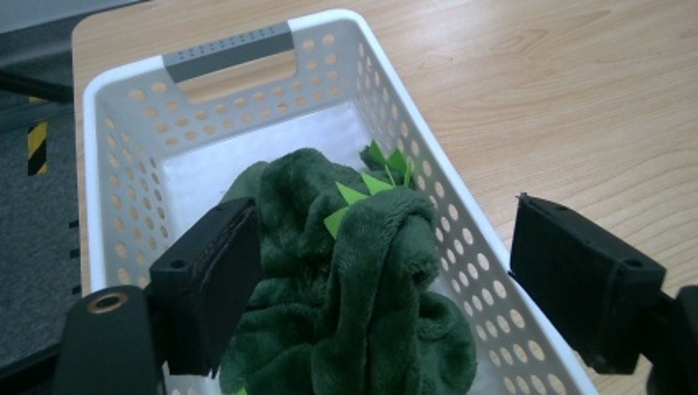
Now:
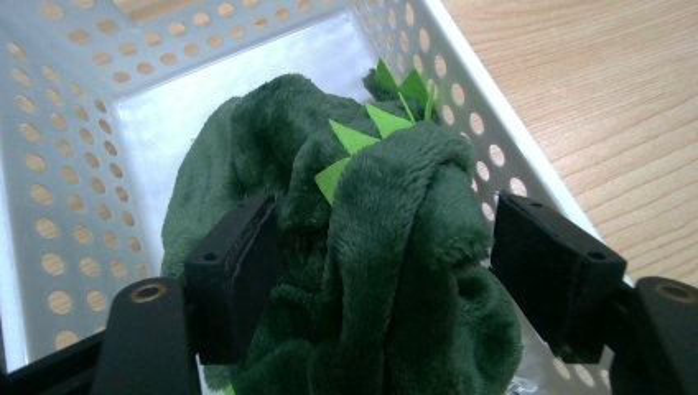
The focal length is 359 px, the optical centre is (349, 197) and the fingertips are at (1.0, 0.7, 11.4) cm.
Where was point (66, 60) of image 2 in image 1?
[137, 128]
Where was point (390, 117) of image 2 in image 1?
[378, 182]
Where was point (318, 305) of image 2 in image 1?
[319, 316]
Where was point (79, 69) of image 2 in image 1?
[144, 135]
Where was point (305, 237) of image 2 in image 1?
[312, 265]
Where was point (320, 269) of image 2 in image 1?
[322, 288]
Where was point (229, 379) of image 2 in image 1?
[243, 382]
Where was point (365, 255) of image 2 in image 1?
[357, 268]
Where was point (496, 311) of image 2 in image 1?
[456, 333]
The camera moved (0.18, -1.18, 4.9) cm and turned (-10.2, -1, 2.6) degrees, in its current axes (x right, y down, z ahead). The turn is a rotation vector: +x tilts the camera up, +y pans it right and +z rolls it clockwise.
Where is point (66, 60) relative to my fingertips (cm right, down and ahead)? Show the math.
Same point in image 1: (137, 128)
Lens distortion: small
With the camera's turn undone = (137, 128) rotated by (10.2, 1, -2.6) degrees = (131, 70)
Shift in x = 131 - 66 = 65 px
Pixels from centre = 131 - 349 = -218 px
Depth = (focal length * move right - pixels from centre * move ahead) / shift = (359 * 0.18 - (-218) * 4.9) / 65 = (64.62 - (-1068.2)) / 65 = 1132.82 / 65 = 17.4 cm
Right of the camera ~ -13.9 cm
Down from the camera ~ -6.8 cm
From the fingertips = (right, down, depth) - fingertips = (-13.9, -6.8, 17.4) - (1.0, 0.7, 11.4) = (-14.9, -7.5, 6.0) cm
Between the fingers? no
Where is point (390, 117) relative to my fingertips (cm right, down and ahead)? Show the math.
Same point in image 1: (378, 182)
Lens distortion: small
With the camera's turn undone = (378, 182) rotated by (10.2, 1, -2.6) degrees = (383, 115)
Shift in x = 383 - 390 = -7 px, too small to triangulate
Estimated depth ~ 12.8 cm
Right of the camera = (x - centre x) * depth / focal length = (390 - 349) * 12.8 / 359 = 1.5 cm
Down from the camera = (y - centre y) * depth / focal length = (117 - 197) * 12.8 / 359 = -2.9 cm
From the fingertips = (right, down, depth) - fingertips = (1.5, -2.9, 12.8) - (1.0, 0.7, 11.4) = (0.5, -3.6, 1.4) cm
Between the fingers? no
